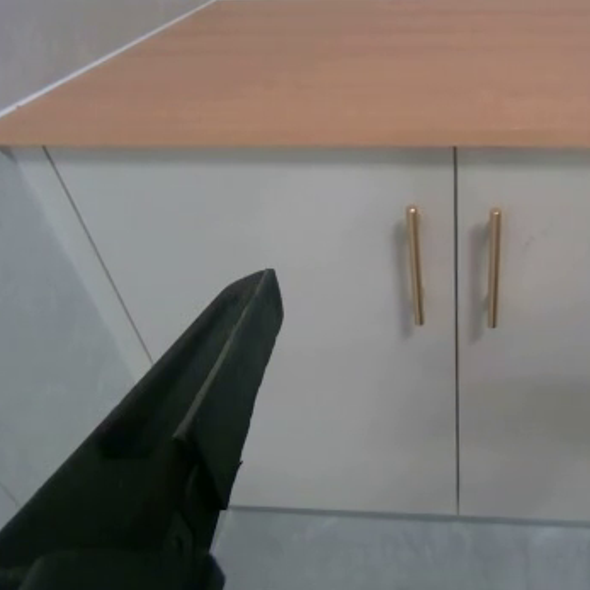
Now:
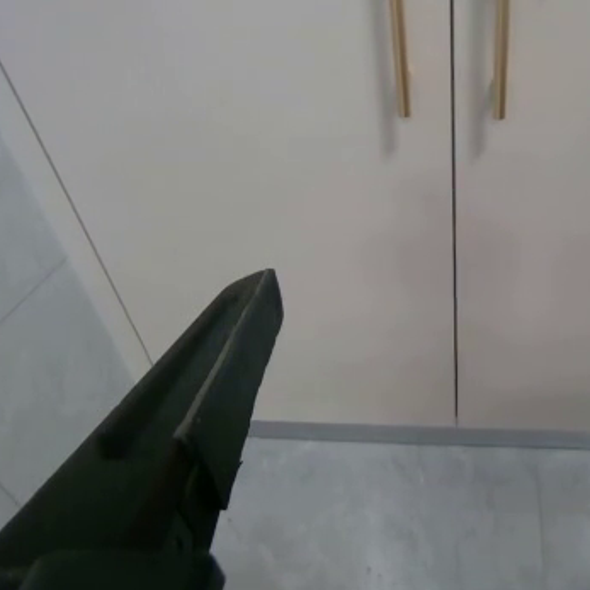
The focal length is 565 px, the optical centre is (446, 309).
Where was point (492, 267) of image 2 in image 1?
[487, 409]
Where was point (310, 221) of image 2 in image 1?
[341, 378]
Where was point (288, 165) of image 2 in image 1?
[326, 343]
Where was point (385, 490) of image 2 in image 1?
[396, 562]
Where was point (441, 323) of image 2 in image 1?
[445, 445]
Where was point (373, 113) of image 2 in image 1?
[394, 313]
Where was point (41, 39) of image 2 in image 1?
[142, 265]
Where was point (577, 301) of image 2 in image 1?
[556, 432]
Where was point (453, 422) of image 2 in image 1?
[454, 511]
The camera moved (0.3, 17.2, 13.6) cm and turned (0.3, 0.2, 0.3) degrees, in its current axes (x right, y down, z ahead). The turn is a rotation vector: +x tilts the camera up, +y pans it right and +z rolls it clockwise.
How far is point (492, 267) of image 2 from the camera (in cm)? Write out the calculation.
Same point in image 1: (487, 409)
Lens distortion: small
With the camera's turn undone = (487, 409) rotated by (-0.3, -0.2, -0.3) degrees = (486, 412)
Parallax in y = 412 − 267 = 145 px
Pixels from centre = 412 − 309 = 103 px
Depth = (focal length × move down − pixels from centre × move ahead) / parallax = (565 × 17.2 − 103 × 13.6) / 145 = (9718 − 1400.8) / 145 = 8317.2 / 145 = 57.4 cm
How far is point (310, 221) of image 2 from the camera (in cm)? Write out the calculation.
Same point in image 1: (341, 378)
Lens distortion: small
With the camera's turn undone = (341, 378) rotated by (-0.3, -0.2, -0.3) degrees = (339, 382)
Parallax in y = 382 − 221 = 161 px
Pixels from centre = 382 − 309 = 73 px
Depth = (focal length × move down − pixels from centre × move ahead) / parallax = (565 × 17.2 − 73 × 13.6) / 161 = (9718 − 992.8) / 161 = 8725.2 / 161 = 54.2 cm
